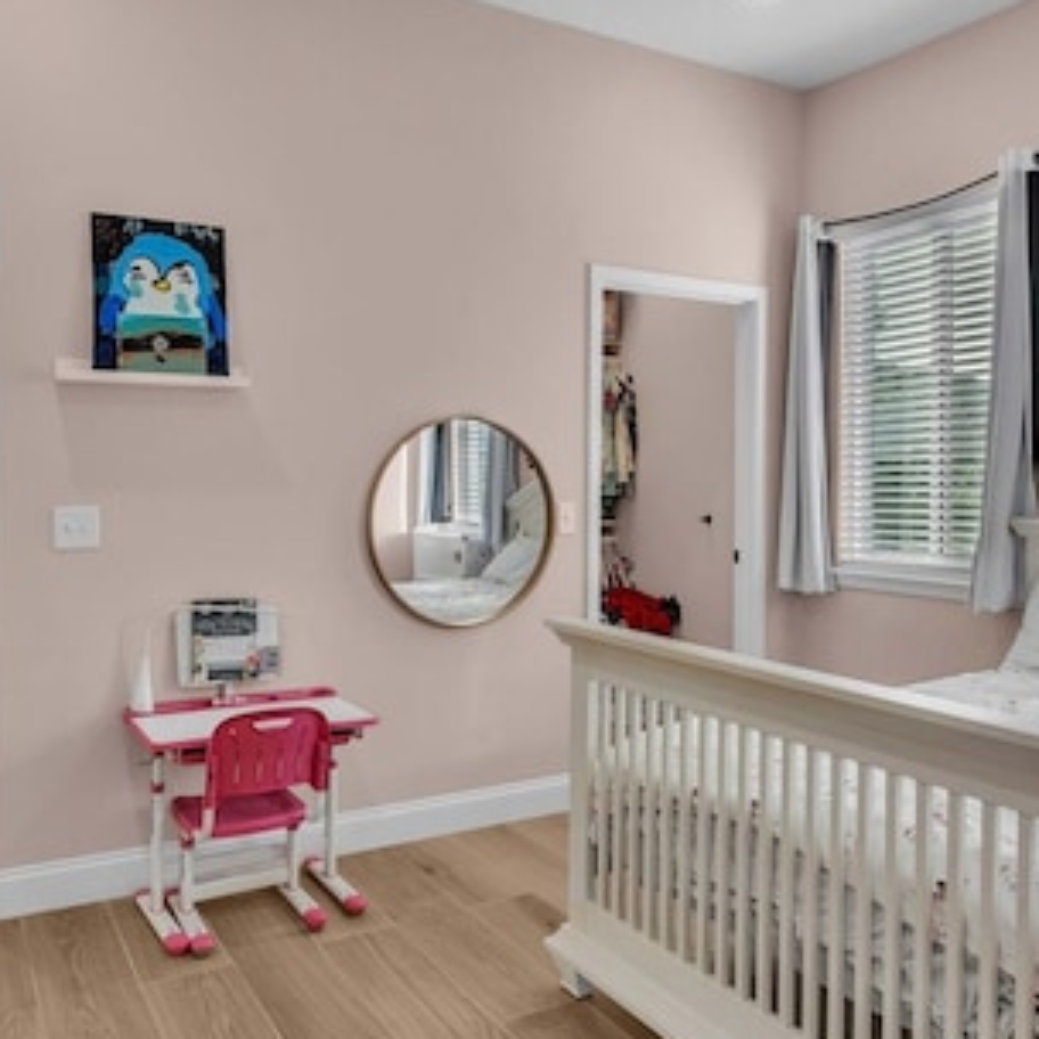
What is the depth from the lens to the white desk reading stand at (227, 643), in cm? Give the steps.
Edge pixels: (174, 642), (280, 642)
Physical span across the view: about 32.8 cm
Span in the image = 280 - 174 = 106 px
Focal length: about 1060 px
Distance from the camera = focal length * physical span / span in the image = 1060 * 32.8 / 106 = 328.0 cm
